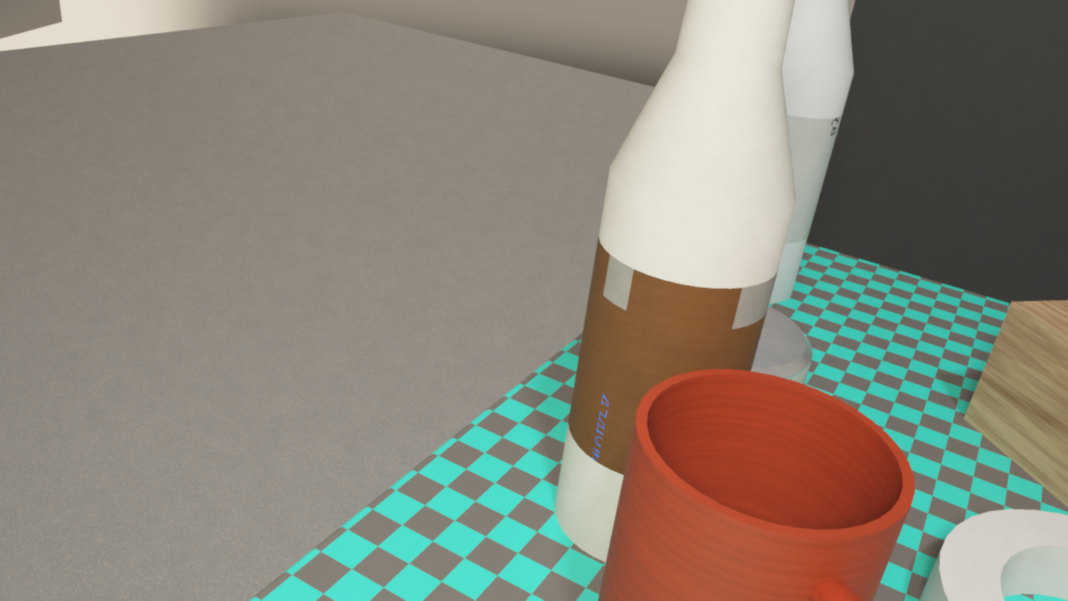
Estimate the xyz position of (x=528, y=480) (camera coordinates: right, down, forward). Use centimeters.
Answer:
(-0.2, 7.3, 35.4)

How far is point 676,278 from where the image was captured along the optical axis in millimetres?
265

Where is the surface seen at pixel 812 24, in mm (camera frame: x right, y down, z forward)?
(148, -147, 464)

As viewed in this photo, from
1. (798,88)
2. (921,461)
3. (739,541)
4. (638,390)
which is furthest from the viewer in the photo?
(798,88)

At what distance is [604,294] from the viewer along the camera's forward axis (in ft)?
0.932

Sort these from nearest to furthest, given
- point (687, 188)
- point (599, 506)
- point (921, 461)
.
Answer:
1. point (687, 188)
2. point (599, 506)
3. point (921, 461)

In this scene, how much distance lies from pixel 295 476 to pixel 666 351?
5.176 feet

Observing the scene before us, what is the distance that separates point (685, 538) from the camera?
0.211 m

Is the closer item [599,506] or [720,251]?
[720,251]

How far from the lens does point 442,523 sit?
32.6 centimetres

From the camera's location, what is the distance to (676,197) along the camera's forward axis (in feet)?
0.839

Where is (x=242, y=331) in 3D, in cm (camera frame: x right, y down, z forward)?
(-73.1, 7.8, 219.3)

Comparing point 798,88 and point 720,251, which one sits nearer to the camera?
point 720,251

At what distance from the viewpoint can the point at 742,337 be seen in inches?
10.98

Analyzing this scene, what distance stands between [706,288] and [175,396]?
1865 mm

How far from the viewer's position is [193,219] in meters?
2.759

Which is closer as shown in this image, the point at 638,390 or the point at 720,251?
the point at 720,251

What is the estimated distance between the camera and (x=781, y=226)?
266 mm

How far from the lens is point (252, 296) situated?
2360 mm

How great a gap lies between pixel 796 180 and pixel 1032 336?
0.495 feet

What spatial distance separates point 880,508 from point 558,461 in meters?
0.156

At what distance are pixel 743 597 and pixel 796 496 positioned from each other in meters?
0.069

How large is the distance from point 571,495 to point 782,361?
0.430 ft
